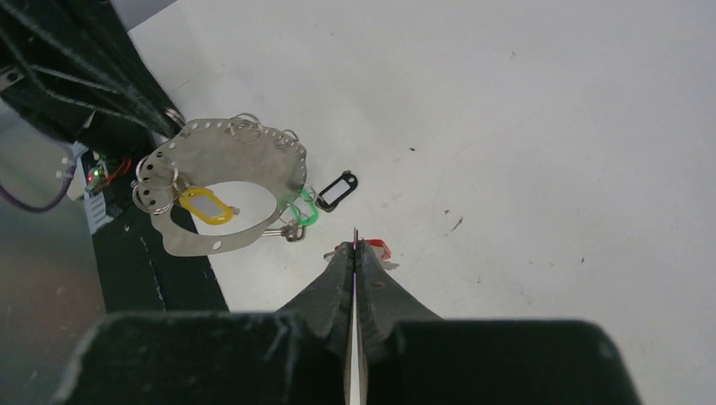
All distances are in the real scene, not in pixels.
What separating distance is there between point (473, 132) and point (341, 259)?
30.2 centimetres

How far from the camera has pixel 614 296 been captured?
28.6 cm

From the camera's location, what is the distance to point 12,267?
0.462m

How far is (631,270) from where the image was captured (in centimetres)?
29.1

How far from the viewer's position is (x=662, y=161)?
0.320 metres

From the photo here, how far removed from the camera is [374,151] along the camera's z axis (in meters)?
0.398

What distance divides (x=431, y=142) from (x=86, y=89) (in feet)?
0.965

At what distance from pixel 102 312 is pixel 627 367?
501 mm

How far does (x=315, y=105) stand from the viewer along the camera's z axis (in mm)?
447

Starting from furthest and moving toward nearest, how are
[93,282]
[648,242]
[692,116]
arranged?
[93,282] → [692,116] → [648,242]

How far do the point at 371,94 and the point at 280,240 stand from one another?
0.200 m

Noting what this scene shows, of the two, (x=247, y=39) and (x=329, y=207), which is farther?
(x=247, y=39)

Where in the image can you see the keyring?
(203, 206)

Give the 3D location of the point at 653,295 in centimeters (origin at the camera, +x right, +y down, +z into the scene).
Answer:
(22.9, 7.0, 28.0)

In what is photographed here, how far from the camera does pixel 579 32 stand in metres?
0.397

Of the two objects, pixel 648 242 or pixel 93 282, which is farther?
pixel 93 282

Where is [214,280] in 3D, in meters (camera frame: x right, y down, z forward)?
(-0.151, 0.079, 0.382)

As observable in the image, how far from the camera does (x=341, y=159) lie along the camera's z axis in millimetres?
405

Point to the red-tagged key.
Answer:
[380,245]
